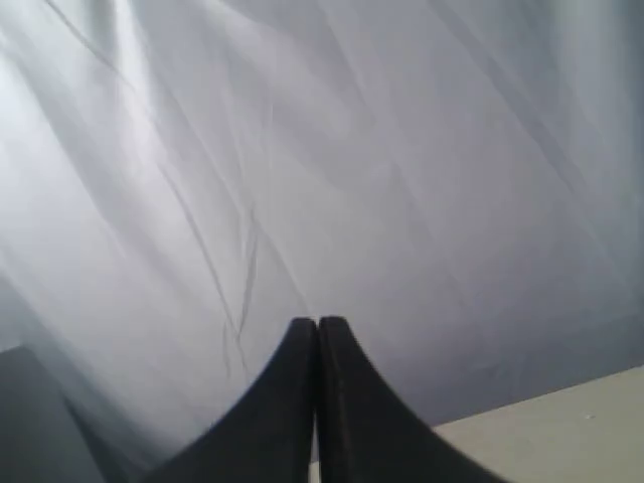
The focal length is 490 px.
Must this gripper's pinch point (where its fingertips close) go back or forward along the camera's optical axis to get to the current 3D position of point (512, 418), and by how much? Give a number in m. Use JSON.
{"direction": "forward", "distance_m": 0.538}

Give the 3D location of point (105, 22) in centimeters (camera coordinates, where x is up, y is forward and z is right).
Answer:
(32.7, 82.6, -35.5)

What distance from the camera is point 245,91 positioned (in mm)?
794

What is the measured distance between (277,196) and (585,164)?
1.532 ft

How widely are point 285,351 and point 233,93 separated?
2.461 ft

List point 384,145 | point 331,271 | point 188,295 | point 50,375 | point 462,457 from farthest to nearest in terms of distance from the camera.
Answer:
point 50,375
point 188,295
point 331,271
point 384,145
point 462,457

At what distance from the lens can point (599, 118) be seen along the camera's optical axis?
0.698 meters

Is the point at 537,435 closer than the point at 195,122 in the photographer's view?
Yes

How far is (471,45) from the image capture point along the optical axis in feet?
2.324

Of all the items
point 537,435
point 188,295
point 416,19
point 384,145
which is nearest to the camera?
point 537,435

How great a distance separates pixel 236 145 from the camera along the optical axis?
32.30 inches

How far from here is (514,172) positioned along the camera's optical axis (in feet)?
2.422

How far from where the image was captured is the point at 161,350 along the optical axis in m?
0.964

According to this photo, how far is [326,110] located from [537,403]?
0.513 meters

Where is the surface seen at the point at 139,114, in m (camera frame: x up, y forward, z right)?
(0.179, 0.839, -0.305)

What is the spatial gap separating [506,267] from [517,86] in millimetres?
271

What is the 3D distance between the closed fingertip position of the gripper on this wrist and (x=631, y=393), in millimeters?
636

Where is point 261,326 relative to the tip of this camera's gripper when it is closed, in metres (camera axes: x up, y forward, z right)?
(-0.161, 0.781, -0.108)

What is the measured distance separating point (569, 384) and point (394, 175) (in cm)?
43.0

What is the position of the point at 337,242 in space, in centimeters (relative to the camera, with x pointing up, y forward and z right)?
(-3.6, 82.8, 2.8)

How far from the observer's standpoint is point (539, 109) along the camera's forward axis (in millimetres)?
711

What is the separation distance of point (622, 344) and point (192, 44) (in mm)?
808

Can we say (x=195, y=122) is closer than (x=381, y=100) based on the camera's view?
No

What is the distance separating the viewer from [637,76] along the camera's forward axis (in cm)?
67.7

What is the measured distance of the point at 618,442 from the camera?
0.531 metres

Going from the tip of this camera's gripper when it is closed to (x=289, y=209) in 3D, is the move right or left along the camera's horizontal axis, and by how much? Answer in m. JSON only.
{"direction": "left", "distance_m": 0.052}

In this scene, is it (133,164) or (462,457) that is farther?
(133,164)
